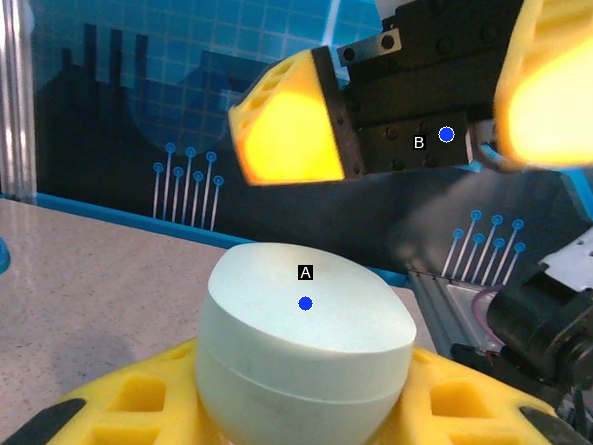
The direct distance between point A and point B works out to 122 mm.
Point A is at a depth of 64 mm.
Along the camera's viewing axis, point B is 158 mm out.
